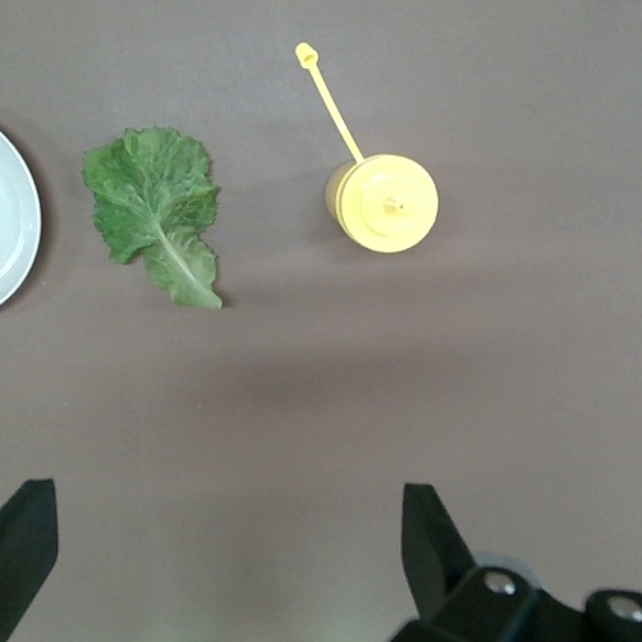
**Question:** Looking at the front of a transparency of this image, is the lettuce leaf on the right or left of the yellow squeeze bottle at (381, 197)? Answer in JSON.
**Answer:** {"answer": "left"}

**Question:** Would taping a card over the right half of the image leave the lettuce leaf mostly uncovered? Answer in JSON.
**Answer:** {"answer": "yes"}

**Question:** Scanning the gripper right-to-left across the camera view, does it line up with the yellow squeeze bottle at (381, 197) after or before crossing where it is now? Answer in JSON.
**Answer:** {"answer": "before"}

